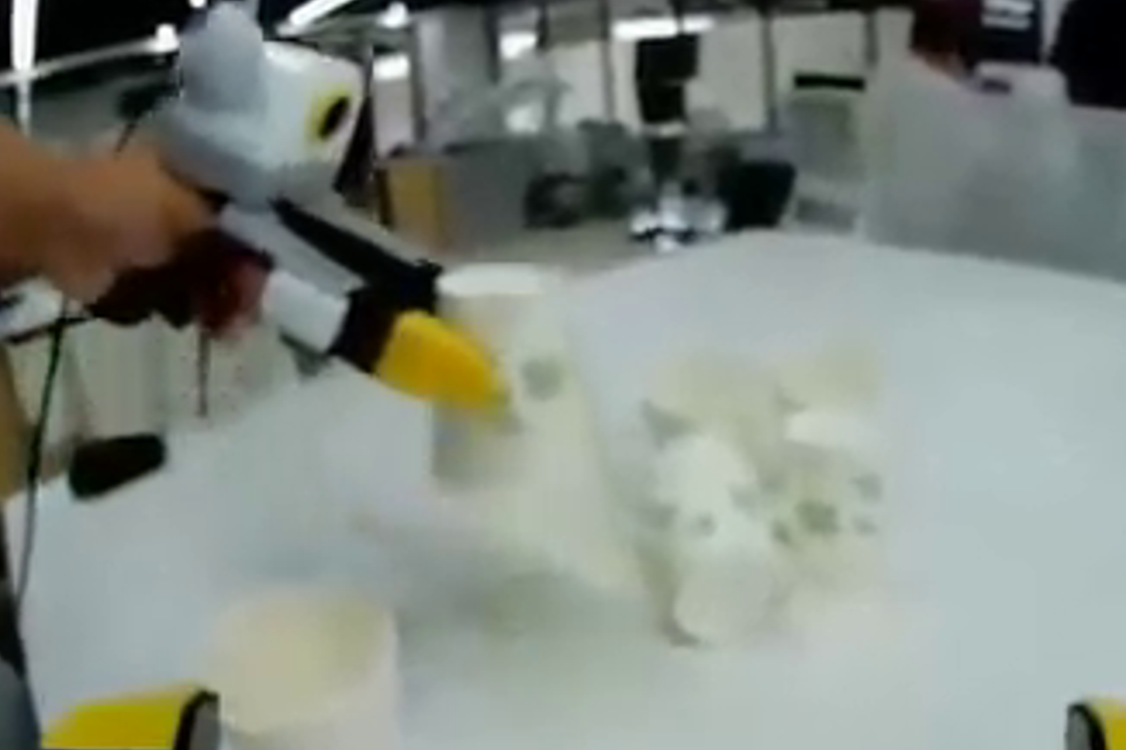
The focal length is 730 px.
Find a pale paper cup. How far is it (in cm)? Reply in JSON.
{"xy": [720, 565], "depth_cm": 31.7}
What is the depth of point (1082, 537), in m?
0.369
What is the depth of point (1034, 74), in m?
2.526
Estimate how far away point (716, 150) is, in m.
5.203
